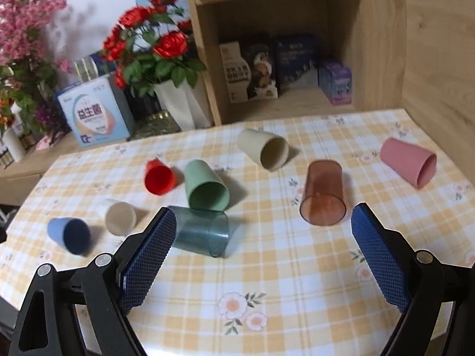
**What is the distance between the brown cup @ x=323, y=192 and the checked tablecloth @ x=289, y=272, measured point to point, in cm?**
12.3 cm

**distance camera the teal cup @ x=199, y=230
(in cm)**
29.5 cm

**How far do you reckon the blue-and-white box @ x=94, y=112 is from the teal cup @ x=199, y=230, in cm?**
69.9 cm

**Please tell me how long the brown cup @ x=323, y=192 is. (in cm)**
10.8 cm

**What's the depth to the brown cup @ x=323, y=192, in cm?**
32.2 cm

